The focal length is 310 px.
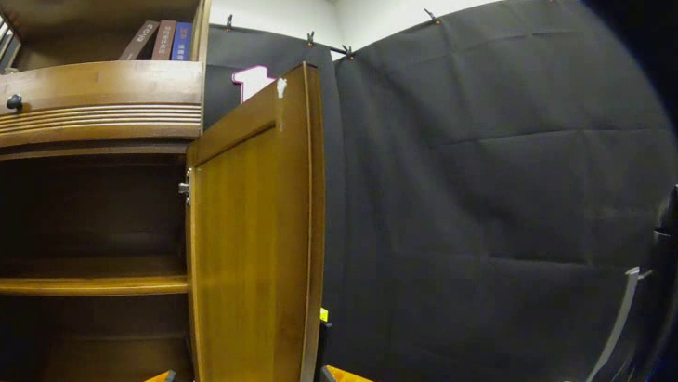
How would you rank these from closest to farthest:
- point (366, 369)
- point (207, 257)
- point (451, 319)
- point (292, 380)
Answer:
1. point (292, 380)
2. point (207, 257)
3. point (451, 319)
4. point (366, 369)

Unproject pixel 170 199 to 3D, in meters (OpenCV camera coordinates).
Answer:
(-0.456, 0.016, 0.722)

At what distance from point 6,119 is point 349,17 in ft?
9.014

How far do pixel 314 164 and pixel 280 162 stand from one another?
0.099 feet

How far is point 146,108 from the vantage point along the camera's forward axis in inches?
14.01

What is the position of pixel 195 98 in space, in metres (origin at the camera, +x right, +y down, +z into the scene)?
(-0.208, -0.172, 0.404)

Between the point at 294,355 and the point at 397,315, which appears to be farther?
the point at 397,315

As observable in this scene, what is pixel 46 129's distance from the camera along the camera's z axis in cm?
26.2

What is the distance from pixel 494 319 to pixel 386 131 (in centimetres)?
85.8

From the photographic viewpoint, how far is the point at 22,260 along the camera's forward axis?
377mm

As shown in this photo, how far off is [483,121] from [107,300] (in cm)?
127.5

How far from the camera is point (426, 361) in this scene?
83.5 centimetres

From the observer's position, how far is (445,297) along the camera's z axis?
0.868 meters

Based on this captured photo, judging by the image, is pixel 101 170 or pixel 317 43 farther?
pixel 317 43

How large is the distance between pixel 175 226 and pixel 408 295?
0.813m

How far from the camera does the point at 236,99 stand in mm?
1068

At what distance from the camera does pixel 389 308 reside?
1033 mm

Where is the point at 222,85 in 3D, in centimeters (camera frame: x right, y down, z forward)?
(-41.5, -48.0, 103.7)

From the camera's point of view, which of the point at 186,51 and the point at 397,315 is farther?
the point at 397,315

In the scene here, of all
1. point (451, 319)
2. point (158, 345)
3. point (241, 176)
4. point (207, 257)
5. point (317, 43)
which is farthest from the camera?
point (317, 43)

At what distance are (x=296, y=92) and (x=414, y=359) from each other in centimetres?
104.8

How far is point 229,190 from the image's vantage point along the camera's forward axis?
256 mm

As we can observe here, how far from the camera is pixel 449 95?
0.975 m
